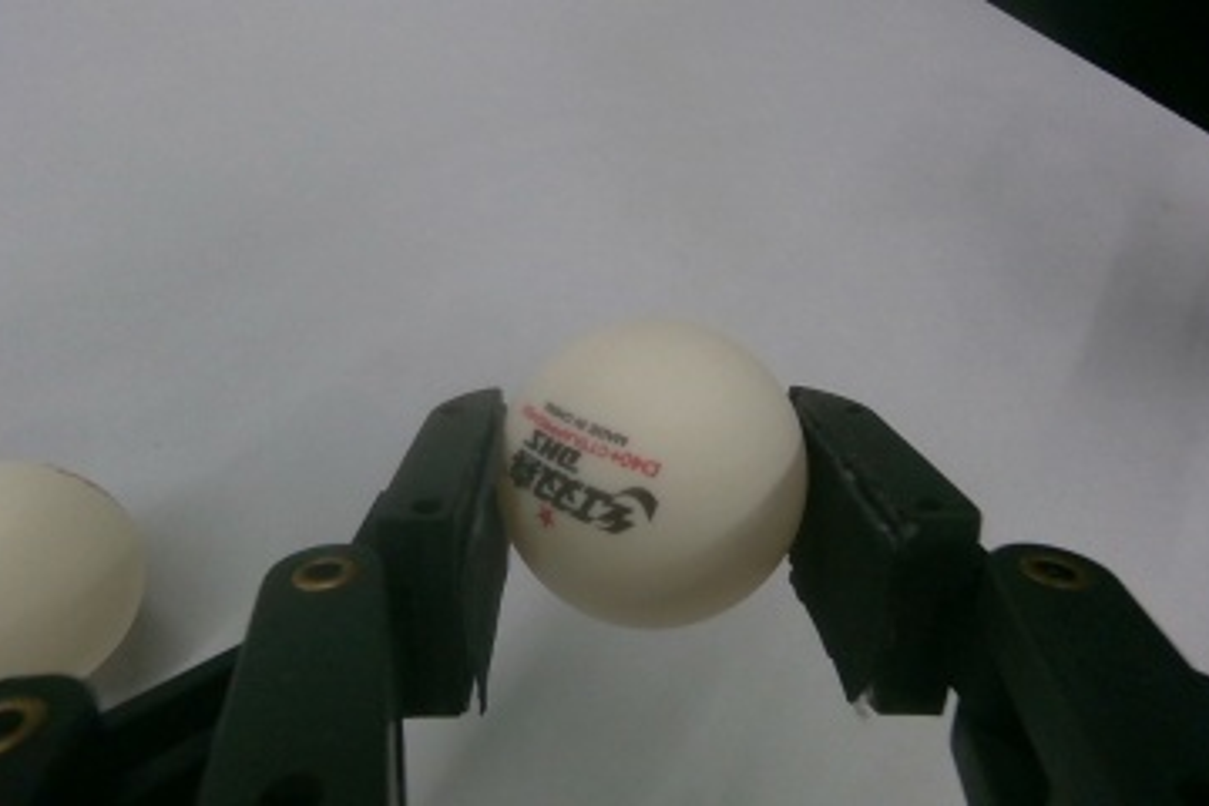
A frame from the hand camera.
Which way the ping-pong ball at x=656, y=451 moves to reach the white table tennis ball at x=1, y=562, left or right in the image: left.
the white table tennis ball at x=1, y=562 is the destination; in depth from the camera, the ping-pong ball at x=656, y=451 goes farther
